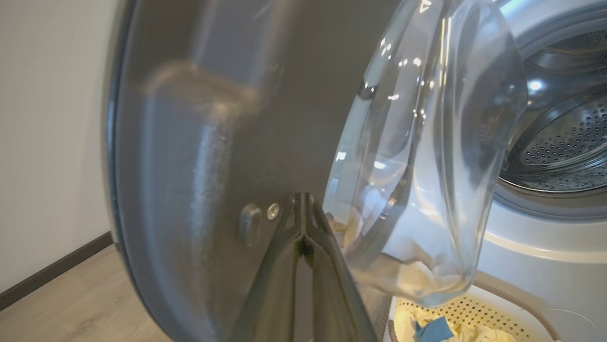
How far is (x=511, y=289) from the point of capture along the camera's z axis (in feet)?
1.559

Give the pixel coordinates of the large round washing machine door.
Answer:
(189, 142)

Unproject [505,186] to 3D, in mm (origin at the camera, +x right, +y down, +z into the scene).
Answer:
(374, 38, 422)

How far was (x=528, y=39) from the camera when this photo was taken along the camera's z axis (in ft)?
1.043

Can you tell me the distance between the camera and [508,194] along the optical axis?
0.423 metres

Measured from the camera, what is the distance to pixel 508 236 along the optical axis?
0.448m

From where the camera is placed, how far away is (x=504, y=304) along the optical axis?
0.450 metres

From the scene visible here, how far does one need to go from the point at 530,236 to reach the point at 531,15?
15.03 inches

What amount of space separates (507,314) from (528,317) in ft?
0.111

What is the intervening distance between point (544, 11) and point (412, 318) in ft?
2.028

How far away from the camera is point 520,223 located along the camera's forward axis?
42.6 cm

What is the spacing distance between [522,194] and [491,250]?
13.0 centimetres

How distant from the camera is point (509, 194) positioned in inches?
16.61

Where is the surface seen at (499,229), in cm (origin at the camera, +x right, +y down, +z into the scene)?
(38.8, 12.5, 45.2)

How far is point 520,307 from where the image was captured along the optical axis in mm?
433
